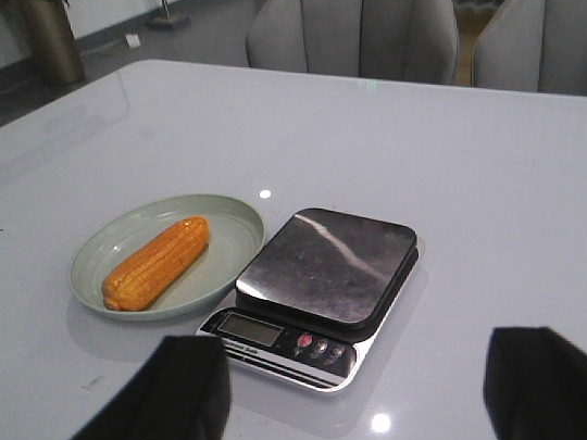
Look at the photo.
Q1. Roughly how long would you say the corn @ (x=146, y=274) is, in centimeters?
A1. 13.0 cm

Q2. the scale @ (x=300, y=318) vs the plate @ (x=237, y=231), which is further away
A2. the plate

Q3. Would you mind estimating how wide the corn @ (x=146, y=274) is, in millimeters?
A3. 44 mm

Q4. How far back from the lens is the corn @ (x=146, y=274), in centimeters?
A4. 50.1 cm

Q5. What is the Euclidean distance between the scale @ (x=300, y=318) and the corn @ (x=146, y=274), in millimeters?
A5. 159 mm

